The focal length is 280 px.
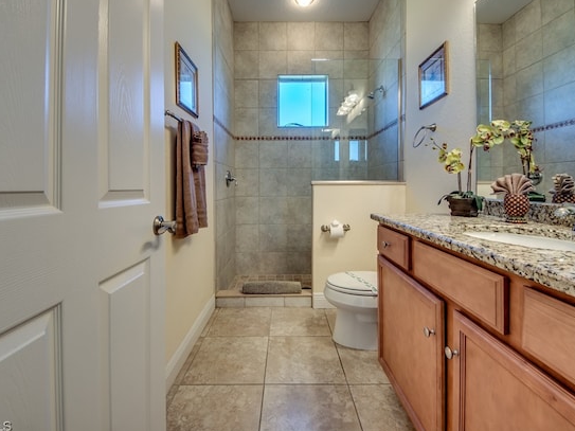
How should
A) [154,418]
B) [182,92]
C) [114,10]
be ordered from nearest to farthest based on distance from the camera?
[114,10] < [154,418] < [182,92]

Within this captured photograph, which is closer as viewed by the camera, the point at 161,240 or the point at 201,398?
the point at 161,240

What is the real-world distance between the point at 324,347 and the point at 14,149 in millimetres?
1817

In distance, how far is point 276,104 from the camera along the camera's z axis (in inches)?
122

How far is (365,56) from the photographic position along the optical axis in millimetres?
3204

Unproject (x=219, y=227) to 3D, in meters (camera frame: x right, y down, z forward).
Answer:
(-0.60, 0.10, 2.44)

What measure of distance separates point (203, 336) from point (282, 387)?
748mm

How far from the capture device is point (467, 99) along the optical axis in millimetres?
1689

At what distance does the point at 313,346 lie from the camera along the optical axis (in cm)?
182

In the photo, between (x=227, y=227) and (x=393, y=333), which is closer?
(x=393, y=333)

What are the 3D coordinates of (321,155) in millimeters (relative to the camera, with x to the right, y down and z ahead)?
(347, -630, 2938)

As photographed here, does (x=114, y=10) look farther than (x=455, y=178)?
No

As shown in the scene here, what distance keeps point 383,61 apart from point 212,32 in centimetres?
159

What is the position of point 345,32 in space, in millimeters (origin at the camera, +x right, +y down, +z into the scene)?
(647, -2057, 3160)

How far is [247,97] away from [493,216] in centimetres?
260

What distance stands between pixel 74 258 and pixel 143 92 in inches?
20.2

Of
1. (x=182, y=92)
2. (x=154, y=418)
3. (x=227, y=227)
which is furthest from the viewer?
(x=227, y=227)

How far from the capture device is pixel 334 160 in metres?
2.85

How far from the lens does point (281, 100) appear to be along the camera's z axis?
310cm

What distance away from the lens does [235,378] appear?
149cm

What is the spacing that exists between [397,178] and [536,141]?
122 cm

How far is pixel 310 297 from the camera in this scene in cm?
248

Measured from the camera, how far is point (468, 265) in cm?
76
